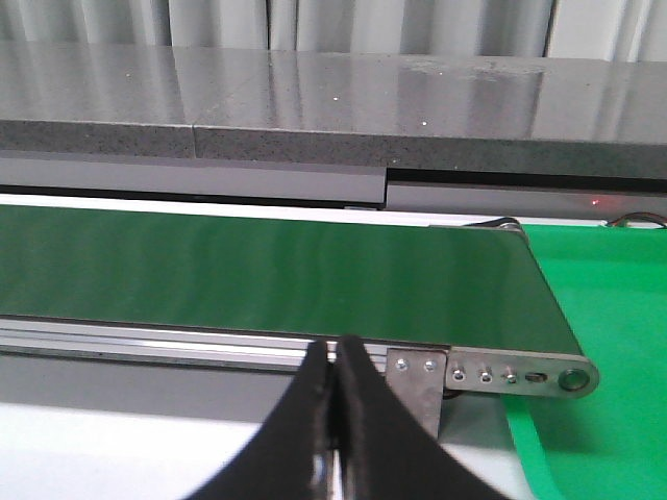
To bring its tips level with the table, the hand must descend 175 millimeters.
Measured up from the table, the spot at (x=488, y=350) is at 70 millimeters.
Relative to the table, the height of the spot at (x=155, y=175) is 27 millimeters.
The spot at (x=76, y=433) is 0 millimeters above the table.
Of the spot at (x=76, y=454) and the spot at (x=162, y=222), the spot at (x=162, y=222) is higher.
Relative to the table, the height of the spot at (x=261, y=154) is 64 millimeters.
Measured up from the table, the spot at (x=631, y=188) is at 34 millimeters.
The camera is 258 millimeters above the table.
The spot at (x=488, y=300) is 69 millimeters above the table.
